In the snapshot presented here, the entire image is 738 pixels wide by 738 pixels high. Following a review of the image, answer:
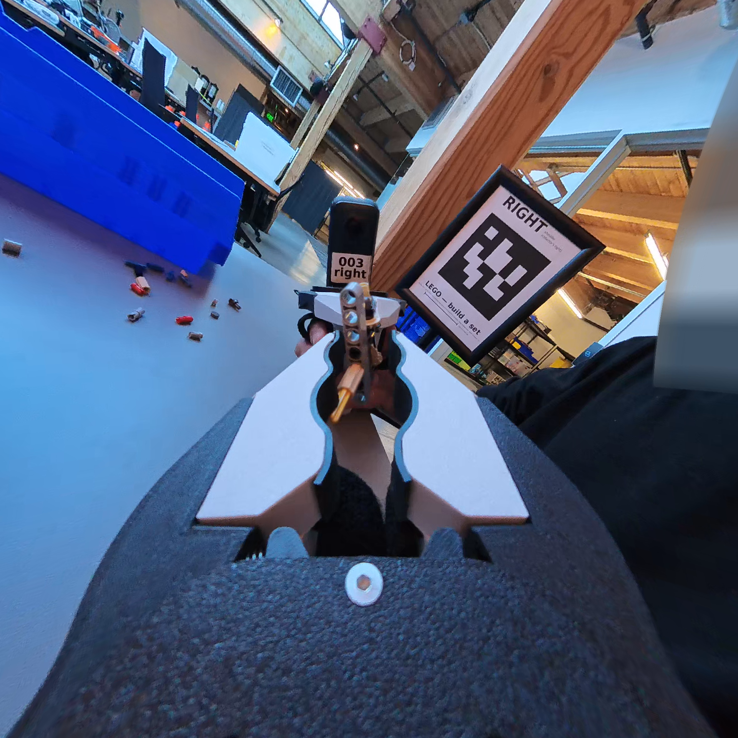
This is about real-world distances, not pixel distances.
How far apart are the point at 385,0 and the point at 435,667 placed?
594.8 centimetres

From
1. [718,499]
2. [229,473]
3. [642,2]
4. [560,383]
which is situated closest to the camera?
[229,473]

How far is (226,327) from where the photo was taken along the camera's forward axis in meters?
0.311

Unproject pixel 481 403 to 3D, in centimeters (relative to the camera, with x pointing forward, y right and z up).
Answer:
(9.4, 3.4, -1.1)

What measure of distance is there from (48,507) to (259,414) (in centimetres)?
10.3

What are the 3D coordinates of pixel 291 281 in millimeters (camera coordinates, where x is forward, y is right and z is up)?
(616, -154, 173)

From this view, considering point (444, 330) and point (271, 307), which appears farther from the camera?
point (444, 330)

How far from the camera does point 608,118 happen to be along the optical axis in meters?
2.087

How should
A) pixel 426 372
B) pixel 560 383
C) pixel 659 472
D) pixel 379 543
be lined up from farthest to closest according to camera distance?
pixel 560 383, pixel 659 472, pixel 379 543, pixel 426 372

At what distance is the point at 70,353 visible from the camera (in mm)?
175

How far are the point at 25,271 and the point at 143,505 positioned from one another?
0.781 feet

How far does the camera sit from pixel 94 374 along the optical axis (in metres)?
0.174

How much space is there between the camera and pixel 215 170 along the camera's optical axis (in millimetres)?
461

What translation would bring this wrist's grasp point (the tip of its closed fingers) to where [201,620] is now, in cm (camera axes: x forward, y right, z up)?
(-10.7, -2.5, -5.1)

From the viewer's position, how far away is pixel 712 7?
1844mm

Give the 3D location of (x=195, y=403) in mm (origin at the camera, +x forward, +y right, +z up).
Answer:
(206, -115, -23)

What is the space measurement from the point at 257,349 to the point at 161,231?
0.161 meters

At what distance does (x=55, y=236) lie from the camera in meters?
0.249

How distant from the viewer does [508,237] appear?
600 mm

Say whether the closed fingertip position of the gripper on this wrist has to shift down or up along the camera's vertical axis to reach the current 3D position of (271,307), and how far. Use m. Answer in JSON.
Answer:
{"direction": "up", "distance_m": 0.071}

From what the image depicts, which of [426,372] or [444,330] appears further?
[444,330]

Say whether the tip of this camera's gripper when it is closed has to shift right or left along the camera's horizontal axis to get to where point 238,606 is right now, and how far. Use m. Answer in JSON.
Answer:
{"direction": "left", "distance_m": 0.020}

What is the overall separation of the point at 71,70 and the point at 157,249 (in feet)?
0.850

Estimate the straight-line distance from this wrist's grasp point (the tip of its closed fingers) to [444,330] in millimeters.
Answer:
543

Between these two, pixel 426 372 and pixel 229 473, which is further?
pixel 426 372

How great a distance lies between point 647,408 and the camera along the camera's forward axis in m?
0.301

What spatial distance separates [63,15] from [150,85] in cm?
97.5
